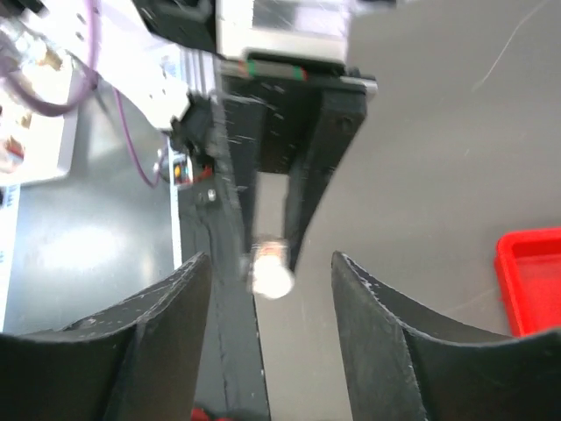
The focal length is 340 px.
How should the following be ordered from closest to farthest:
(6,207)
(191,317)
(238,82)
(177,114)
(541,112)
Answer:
(191,317), (238,82), (177,114), (541,112), (6,207)

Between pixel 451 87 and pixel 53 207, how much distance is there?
780 millimetres

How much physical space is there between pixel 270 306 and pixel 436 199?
30.5 centimetres

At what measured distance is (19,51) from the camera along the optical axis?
30.72 inches

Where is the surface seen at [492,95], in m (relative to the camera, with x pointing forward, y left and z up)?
(0.564, -0.351, 0.196)

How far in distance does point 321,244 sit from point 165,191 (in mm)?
305

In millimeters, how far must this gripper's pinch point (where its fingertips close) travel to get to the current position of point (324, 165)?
63

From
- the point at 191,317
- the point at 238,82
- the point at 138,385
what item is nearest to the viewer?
the point at 138,385

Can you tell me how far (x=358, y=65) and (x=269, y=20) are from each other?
555mm

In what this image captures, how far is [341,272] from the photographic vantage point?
0.126 meters

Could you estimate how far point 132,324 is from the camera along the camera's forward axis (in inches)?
2.95

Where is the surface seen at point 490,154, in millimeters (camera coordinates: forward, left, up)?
(533, -329, 92)

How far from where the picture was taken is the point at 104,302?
0.586m

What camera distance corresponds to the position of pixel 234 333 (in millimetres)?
524

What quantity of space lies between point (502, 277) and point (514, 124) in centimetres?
25.9

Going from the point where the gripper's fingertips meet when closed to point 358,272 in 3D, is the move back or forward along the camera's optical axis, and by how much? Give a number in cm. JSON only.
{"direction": "back", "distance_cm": 3.1}

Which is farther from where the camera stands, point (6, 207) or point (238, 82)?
point (6, 207)

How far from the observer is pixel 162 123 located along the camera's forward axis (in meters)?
0.495

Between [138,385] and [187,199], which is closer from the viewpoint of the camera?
[138,385]

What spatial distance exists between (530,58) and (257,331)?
2.085 feet

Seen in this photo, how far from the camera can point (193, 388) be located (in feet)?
0.381

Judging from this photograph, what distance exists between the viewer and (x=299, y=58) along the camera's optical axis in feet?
0.514

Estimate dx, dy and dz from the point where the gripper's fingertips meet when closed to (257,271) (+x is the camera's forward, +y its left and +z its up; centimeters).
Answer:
(4.6, 0.9, -1.3)

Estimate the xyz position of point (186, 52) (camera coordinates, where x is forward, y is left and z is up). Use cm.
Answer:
(73.7, 20.3, 34.8)

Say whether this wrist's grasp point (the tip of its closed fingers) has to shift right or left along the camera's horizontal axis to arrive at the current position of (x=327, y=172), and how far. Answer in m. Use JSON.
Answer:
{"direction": "right", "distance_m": 0.029}

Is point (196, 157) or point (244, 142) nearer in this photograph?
point (244, 142)

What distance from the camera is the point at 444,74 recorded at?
594 millimetres
